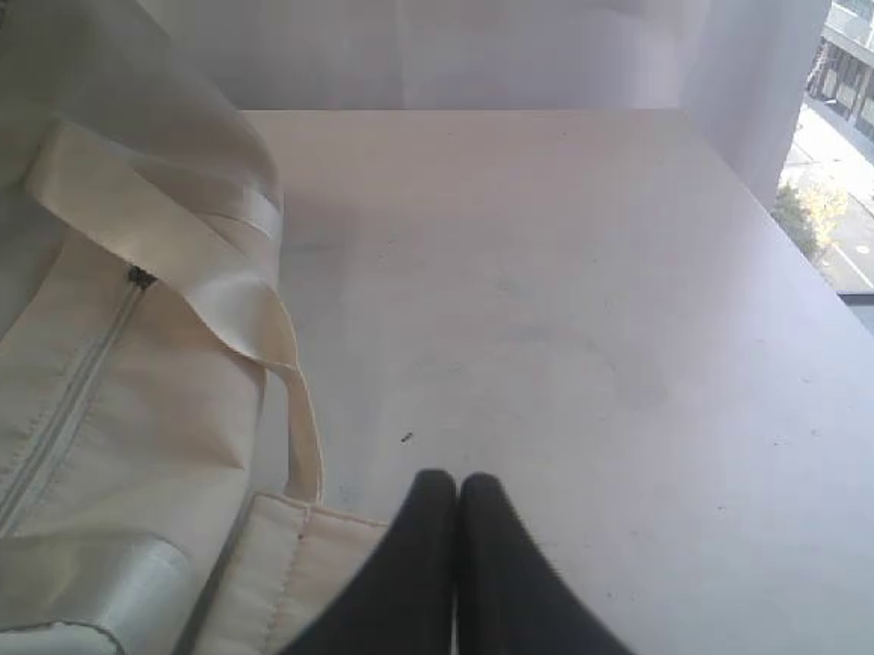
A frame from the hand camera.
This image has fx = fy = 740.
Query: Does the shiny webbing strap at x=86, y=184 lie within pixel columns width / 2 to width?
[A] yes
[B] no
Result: B
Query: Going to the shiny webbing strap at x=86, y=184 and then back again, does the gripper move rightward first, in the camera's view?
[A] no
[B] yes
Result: A
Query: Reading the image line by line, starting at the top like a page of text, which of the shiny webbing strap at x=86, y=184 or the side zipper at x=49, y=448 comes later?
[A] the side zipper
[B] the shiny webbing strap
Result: A
